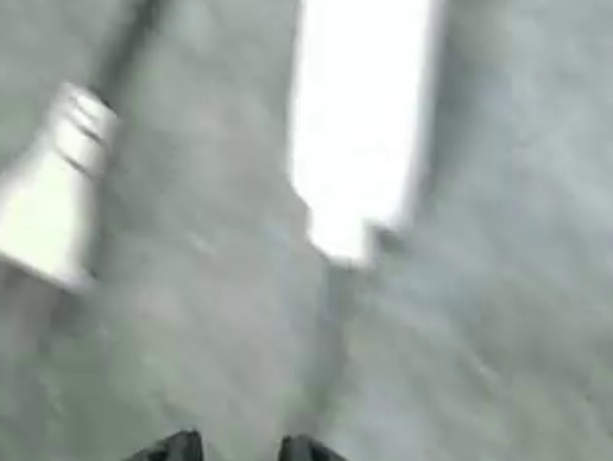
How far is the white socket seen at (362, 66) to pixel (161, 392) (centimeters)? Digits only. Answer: 8.3
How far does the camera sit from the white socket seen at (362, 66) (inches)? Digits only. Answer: 7.3
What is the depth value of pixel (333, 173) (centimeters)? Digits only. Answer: 18.6
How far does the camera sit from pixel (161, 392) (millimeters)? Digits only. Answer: 198
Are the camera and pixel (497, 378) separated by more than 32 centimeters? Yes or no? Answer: no
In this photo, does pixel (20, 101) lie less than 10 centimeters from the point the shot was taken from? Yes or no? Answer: no
